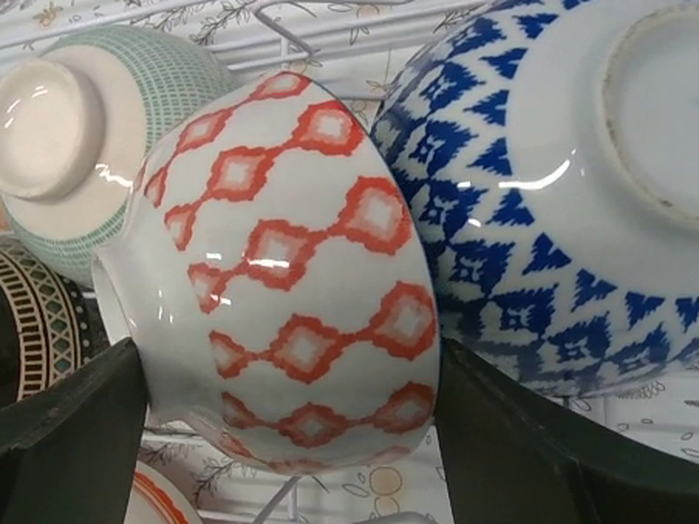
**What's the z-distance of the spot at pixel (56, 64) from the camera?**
19cm

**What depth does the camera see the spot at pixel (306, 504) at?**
24cm

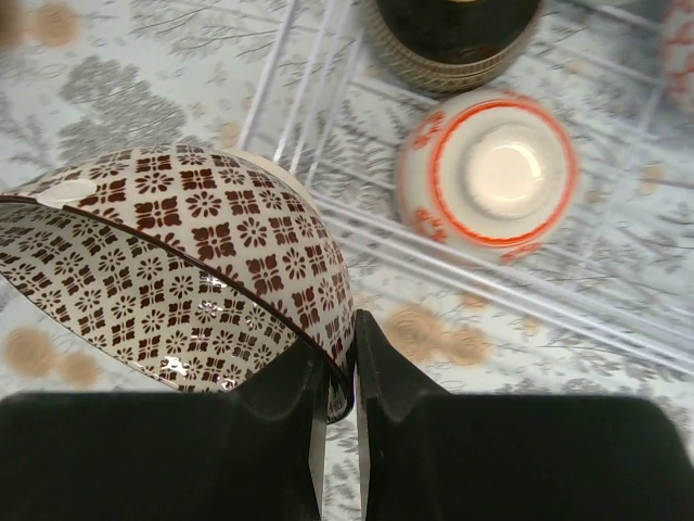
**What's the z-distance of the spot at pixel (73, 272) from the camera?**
15cm

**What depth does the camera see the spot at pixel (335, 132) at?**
30cm

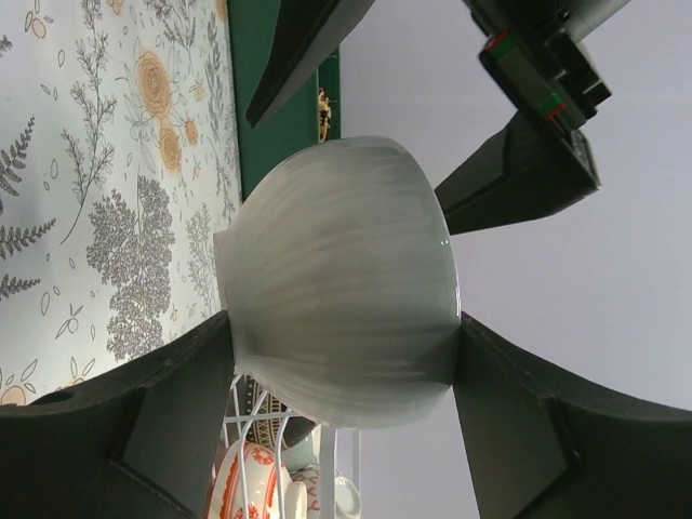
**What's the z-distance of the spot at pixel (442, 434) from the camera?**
75cm

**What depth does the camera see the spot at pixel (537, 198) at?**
15cm

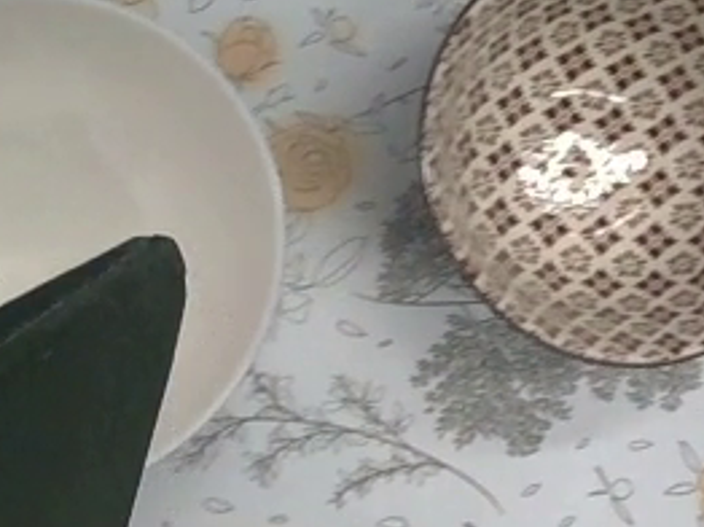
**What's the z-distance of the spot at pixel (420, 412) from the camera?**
33cm

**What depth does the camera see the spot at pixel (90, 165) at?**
32cm

